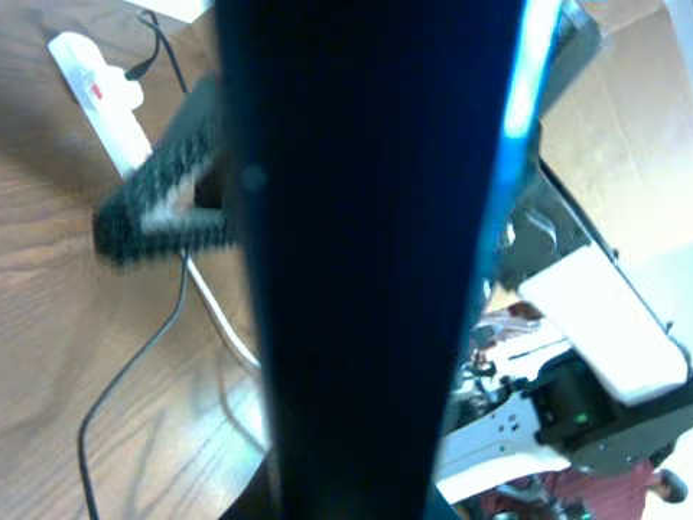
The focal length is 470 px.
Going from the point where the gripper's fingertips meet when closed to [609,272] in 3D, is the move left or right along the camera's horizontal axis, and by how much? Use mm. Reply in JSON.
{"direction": "right", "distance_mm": 164}

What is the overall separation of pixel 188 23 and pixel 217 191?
0.95 metres

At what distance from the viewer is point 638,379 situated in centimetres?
35.0

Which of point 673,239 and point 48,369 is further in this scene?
point 673,239

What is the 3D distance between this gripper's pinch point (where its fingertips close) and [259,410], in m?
0.59

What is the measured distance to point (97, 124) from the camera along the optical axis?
0.56m

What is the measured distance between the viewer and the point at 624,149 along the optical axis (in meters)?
0.84

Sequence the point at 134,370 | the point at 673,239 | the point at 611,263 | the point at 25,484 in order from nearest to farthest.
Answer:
the point at 611,263 < the point at 25,484 < the point at 134,370 < the point at 673,239

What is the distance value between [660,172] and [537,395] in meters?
0.62

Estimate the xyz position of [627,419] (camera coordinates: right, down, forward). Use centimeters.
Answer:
(21.8, 12.4, 36.7)

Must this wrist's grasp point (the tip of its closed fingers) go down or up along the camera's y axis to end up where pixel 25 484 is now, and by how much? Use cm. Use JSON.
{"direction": "down", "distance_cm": 13.1}

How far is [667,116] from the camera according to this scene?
31.83 inches

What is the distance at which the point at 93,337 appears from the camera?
1.450 feet

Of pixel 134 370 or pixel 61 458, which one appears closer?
pixel 61 458

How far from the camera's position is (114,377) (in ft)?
1.46

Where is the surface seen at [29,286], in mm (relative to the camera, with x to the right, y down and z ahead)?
(-278, 23, 401)

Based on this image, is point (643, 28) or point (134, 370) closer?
point (134, 370)

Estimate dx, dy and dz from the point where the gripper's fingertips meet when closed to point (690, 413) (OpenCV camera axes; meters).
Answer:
(0.257, 0.080, 0.254)

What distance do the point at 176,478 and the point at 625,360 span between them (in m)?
0.42

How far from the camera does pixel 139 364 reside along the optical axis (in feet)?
1.58

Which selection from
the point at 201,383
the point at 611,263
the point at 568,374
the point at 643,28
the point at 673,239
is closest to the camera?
the point at 611,263

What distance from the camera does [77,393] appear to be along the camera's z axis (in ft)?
1.32

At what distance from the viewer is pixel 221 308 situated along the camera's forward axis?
0.66 meters

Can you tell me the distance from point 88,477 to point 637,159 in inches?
37.02

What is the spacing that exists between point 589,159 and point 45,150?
2.806 feet

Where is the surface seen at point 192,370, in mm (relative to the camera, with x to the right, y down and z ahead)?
(-183, 131, 553)

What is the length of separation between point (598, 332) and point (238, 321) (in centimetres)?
49.2
